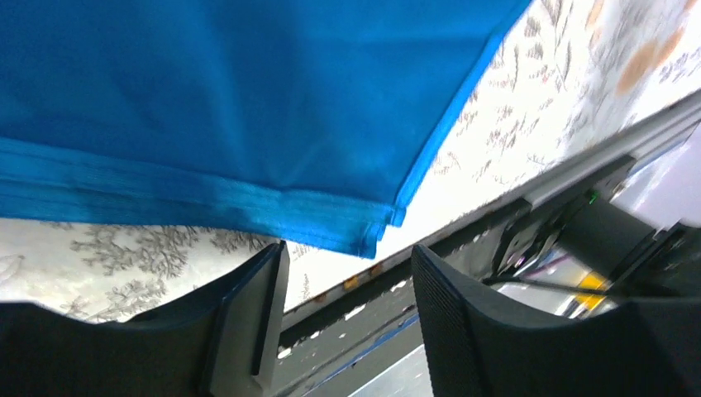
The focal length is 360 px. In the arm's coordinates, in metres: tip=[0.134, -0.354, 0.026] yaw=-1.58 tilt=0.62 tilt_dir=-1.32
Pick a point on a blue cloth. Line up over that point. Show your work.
Blue cloth: pixel (244, 115)
Spot straight below the gripper: (335, 233)
Gap right in the picture ≈ -0.026 m
Gap up in the picture ≈ 0.062 m
Picture right, in the arm's axes = (cos(yaw), sin(yaw)) = (cos(-1.58), sin(-1.58)) = (-0.009, -1.000)
Picture up, in the arm's axes = (-sin(yaw), cos(yaw)) = (1.000, -0.009)
Move = gap right · picture right + gap up · picture up = -0.026 · (-0.009, -1.000) + 0.062 · (1.000, -0.009) = (0.062, 0.025) m
Target = tip + move = (0.134, -0.354) + (0.062, 0.025) = (0.196, -0.329) m
Distance to move = √(0.062² + 0.025²) = 0.067 m
Lined up already (within 0.02 m)? 0.067 ≥ 0.02, so no
